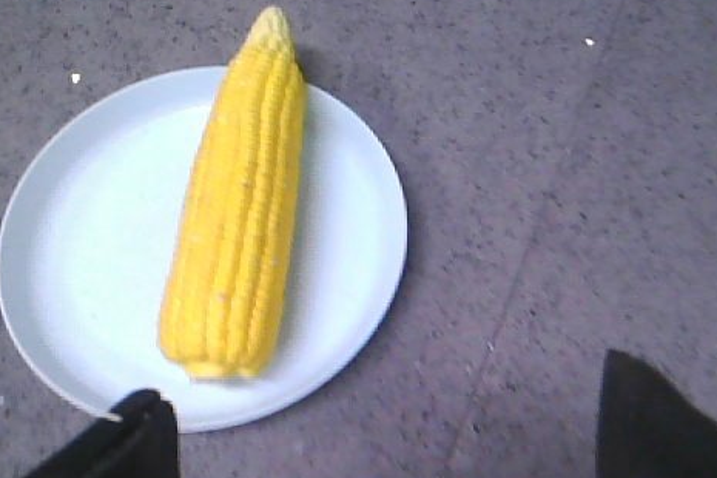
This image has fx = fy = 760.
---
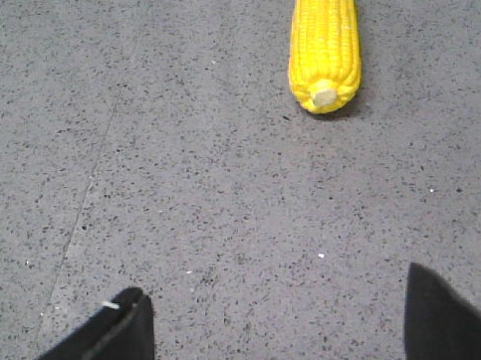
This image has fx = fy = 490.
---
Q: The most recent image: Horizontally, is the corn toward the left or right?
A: right
